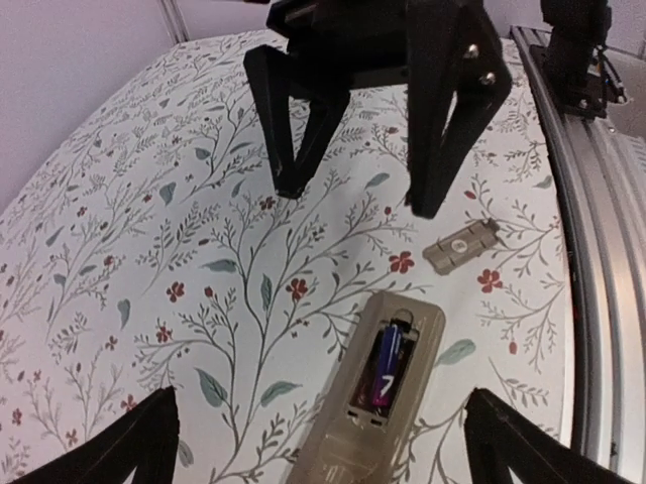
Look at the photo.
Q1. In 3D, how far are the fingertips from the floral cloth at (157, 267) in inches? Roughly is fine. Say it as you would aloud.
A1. nine inches

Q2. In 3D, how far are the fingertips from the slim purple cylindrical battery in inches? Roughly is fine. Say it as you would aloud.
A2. four inches

